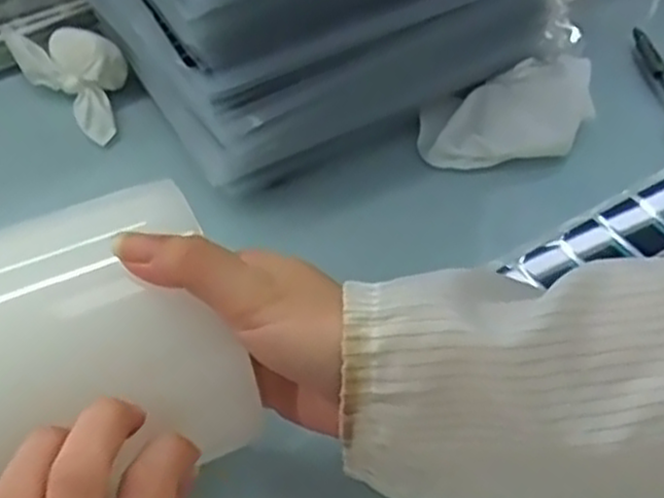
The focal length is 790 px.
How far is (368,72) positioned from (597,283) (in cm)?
23.9

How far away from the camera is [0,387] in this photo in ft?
1.003

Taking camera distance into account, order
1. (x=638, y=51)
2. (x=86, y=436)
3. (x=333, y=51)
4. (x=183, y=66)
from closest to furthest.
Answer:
(x=86, y=436) → (x=183, y=66) → (x=333, y=51) → (x=638, y=51)

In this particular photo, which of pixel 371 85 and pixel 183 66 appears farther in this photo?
pixel 371 85

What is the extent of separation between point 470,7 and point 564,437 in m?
0.310

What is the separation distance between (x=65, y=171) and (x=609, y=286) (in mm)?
422

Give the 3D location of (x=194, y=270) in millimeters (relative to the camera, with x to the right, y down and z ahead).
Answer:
(-50, 8, 287)

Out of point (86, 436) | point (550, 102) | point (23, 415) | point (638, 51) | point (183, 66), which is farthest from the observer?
point (638, 51)

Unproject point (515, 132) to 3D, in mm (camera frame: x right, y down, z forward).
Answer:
(118, -76, 512)

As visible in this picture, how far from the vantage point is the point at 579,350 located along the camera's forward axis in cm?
29.3

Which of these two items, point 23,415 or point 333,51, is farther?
point 333,51

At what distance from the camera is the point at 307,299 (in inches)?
11.42

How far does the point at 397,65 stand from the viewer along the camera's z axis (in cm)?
50.8

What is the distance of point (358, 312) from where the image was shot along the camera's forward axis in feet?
0.933

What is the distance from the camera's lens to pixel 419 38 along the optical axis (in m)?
0.504

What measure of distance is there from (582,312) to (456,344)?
0.185ft

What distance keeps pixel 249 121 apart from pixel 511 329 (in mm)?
222

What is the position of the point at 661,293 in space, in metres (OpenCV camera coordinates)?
(0.128, 0.017, 0.309)

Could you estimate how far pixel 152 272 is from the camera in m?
0.290

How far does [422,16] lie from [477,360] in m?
0.283

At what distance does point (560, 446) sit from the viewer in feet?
0.937

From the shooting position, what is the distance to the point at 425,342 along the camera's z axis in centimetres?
27.8
